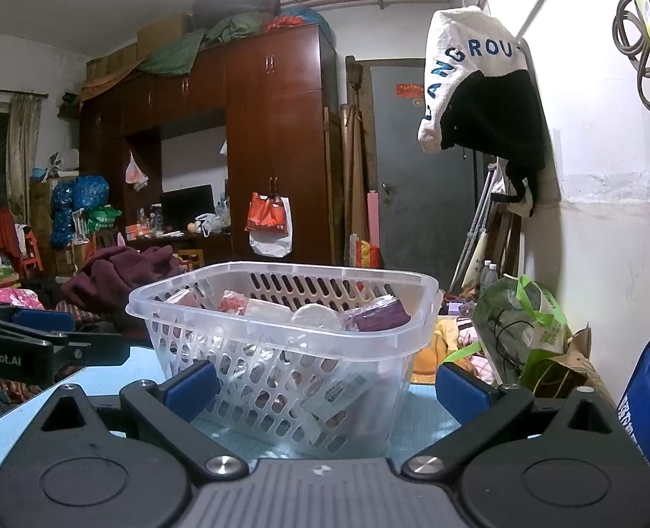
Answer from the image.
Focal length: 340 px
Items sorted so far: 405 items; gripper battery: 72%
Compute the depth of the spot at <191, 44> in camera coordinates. 235.8 centimeters
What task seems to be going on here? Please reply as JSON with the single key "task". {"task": "picking up items from a basket or placing them in it"}
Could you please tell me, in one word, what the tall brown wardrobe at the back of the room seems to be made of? Wood
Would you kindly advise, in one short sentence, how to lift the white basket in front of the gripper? Hold it by its rim and keep it level so that the items inside don't spill out.
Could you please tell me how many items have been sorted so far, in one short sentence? So far, 405 items have been sorted.
